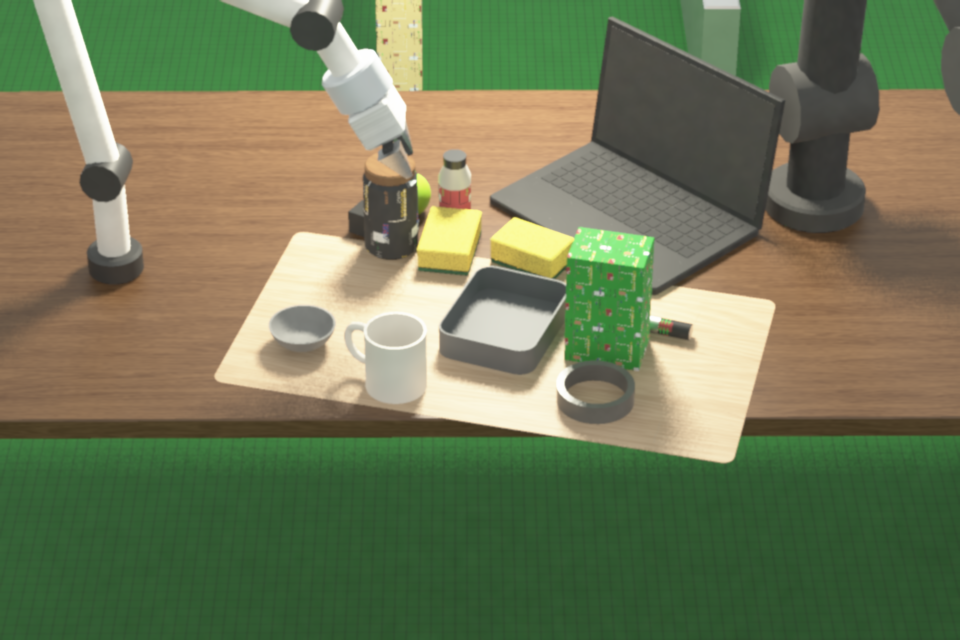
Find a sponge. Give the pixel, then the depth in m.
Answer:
(449, 241), 3.140 m

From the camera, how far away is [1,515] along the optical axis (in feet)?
12.151

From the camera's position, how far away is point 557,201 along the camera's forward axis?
128.21 inches

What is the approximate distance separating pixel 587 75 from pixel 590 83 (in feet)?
0.101

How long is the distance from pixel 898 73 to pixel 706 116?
166.0 centimetres

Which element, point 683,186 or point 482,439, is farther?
point 482,439

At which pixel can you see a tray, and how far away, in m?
(503, 320), 3.054 m

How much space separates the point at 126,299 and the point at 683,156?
0.758 meters

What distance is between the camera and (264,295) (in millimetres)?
3102

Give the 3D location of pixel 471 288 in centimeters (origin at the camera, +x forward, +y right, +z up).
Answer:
(307.7, -1.1, 3.9)

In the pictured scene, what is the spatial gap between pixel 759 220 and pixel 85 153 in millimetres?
869

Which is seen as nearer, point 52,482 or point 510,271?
point 510,271

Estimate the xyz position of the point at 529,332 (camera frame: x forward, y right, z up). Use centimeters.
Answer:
(303.4, 6.1, -1.5)

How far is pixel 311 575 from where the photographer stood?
359.6cm

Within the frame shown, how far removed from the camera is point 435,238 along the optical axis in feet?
10.319

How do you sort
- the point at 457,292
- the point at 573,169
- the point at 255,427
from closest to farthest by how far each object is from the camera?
the point at 255,427 → the point at 457,292 → the point at 573,169

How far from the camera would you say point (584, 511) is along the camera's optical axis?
3714 millimetres

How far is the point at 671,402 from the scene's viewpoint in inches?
115.18

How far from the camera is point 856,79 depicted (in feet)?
10.270
